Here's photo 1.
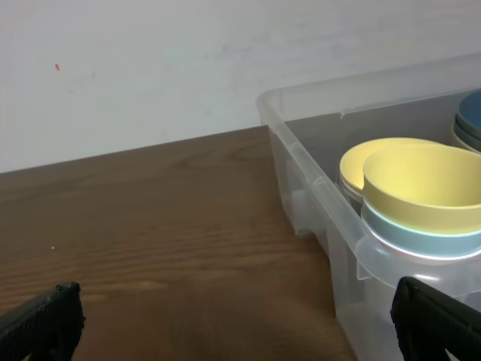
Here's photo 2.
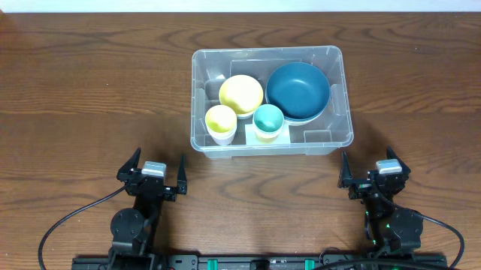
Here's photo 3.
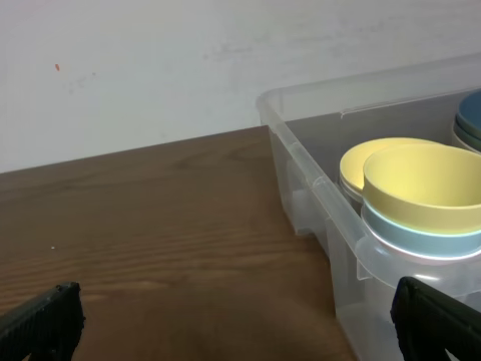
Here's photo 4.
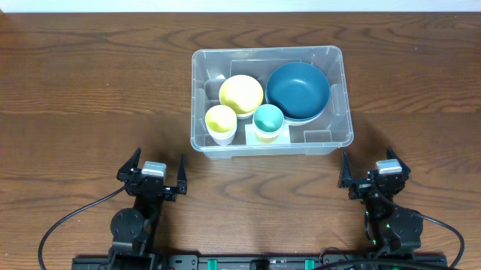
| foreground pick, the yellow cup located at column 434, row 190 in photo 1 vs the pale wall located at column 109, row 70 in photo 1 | The yellow cup. |
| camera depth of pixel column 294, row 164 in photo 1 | 0.231 meters. |
